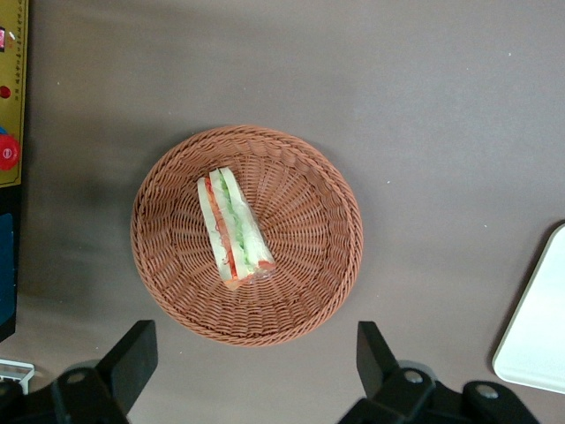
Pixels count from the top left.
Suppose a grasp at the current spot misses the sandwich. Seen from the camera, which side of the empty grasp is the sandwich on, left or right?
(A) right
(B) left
B
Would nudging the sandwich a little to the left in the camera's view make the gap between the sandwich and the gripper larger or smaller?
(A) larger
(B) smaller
A
